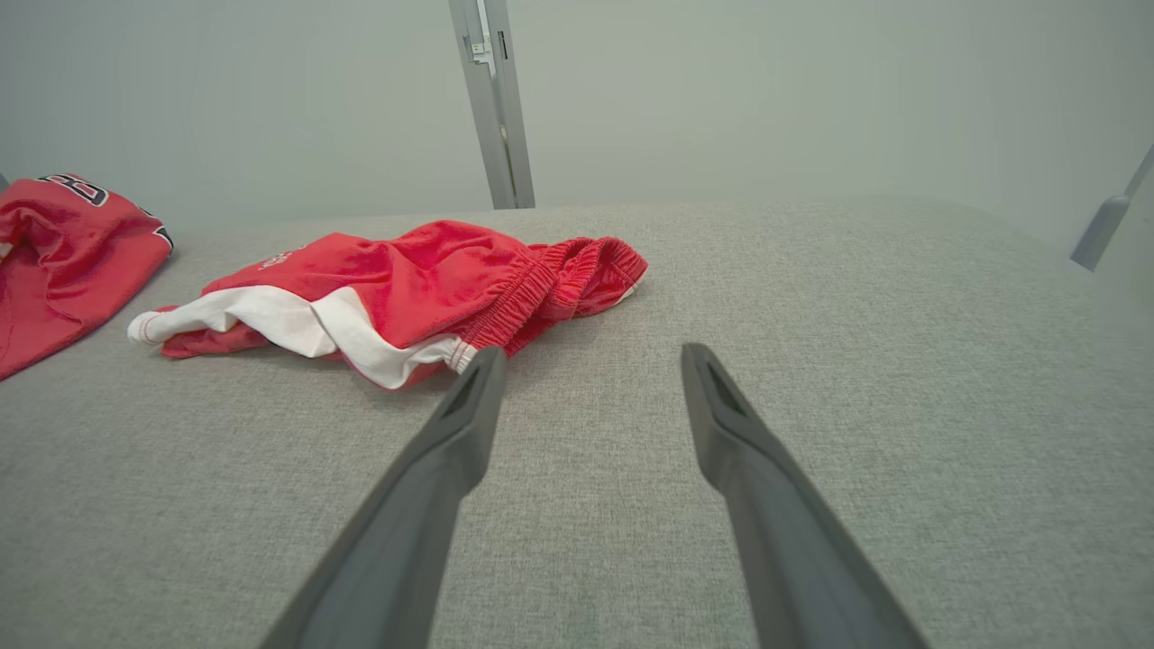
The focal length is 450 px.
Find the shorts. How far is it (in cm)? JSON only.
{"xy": [407, 279], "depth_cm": 23.9}
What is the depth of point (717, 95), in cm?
63.6
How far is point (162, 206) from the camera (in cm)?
79.9
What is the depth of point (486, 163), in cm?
72.3
